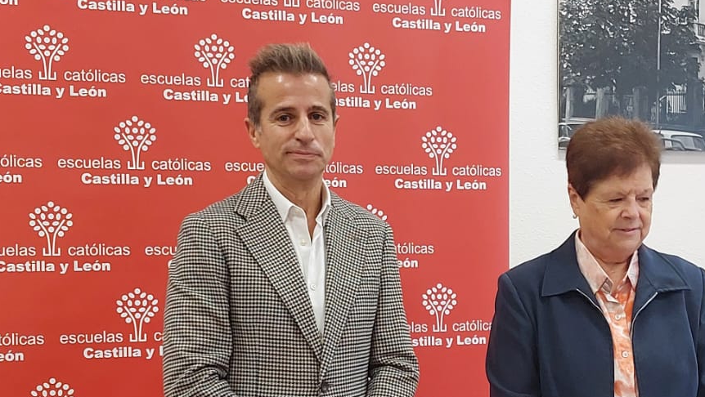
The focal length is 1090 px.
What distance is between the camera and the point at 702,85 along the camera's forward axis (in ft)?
13.7

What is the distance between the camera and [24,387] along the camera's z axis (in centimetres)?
280

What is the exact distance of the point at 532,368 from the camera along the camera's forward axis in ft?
7.52

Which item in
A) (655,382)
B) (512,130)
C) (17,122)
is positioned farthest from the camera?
(512,130)

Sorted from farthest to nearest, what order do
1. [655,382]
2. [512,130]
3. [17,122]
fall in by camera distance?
[512,130] > [17,122] > [655,382]

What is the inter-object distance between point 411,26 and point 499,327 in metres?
1.16

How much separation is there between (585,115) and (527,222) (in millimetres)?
451

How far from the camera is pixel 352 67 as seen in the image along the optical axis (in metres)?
3.16

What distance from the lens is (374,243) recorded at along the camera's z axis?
2518 millimetres

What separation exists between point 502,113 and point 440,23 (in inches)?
12.8

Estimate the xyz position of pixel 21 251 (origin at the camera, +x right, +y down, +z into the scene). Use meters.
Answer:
(-0.85, 0.14, 2.83)

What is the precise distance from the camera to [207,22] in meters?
3.04

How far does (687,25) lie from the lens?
4.17m

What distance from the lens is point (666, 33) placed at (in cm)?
413

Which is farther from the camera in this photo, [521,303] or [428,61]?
[428,61]

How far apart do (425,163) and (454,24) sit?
0.42 metres

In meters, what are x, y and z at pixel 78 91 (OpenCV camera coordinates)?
(-0.71, -0.28, 2.90)

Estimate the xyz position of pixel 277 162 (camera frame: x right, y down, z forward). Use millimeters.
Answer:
(-163, -78, 2420)

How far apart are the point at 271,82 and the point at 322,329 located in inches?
21.8

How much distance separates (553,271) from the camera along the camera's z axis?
232 centimetres

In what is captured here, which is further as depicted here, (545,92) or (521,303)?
(545,92)

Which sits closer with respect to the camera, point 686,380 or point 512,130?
point 686,380

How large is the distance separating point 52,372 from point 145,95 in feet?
2.53
